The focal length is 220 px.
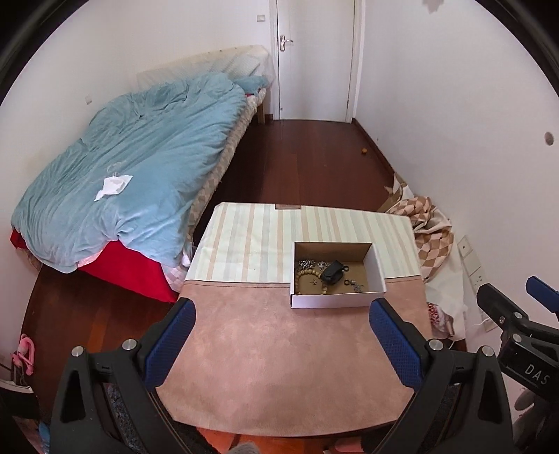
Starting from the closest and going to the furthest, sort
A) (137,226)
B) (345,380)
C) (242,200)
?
(345,380) → (137,226) → (242,200)

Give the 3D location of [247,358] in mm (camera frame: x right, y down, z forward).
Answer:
(-64, 230, 355)

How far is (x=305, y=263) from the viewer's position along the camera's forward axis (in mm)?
477

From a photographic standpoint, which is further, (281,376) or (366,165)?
(366,165)

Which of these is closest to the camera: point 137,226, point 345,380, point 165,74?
point 345,380

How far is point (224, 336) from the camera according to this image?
1.254 feet

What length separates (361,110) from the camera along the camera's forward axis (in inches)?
77.14

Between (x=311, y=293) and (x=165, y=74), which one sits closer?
(x=311, y=293)

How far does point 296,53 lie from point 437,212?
2064 mm

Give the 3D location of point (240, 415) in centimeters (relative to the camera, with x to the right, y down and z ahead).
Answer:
(-7.3, 32.0, 27.9)

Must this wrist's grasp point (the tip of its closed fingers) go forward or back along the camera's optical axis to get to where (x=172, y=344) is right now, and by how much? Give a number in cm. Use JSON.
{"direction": "back", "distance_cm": 5.0}

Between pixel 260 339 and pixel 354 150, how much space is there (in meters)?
1.87

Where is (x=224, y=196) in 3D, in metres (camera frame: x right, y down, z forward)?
(-0.371, -0.263, 1.354)

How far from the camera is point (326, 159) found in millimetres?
1655

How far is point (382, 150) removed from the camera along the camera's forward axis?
159.9cm

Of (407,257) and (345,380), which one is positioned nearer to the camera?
(345,380)

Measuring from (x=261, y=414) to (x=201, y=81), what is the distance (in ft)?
6.78

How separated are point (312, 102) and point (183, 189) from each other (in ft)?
7.25

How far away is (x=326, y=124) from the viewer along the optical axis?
7.191ft

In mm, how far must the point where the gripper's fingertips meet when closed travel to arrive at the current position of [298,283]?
336

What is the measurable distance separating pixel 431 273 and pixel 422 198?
0.37 m

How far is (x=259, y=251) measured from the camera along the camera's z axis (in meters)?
0.52

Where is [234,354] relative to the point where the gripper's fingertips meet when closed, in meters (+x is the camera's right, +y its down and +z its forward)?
(-0.089, 0.190, 0.229)

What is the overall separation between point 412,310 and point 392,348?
0.42 meters

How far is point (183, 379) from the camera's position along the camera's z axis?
12.44 inches

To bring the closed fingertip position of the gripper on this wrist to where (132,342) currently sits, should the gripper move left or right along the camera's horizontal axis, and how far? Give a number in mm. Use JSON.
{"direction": "left", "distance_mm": 61}

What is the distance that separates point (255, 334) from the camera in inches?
15.21
